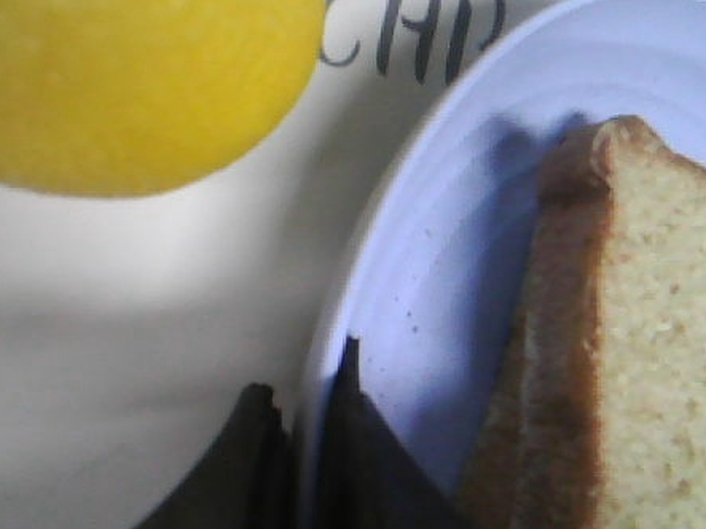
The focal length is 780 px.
depth check: pixel (560,94) beyond pixel (536,515)?
A) Yes B) No

A) Yes

What distance separates pixel (360,321) from the camera?
A) 33 centimetres B) 8 centimetres C) 16 centimetres

C) 16 centimetres

What's the distance to pixel (134,477) from the camera position?
A) 44 centimetres B) 24 centimetres C) 13 centimetres

C) 13 centimetres

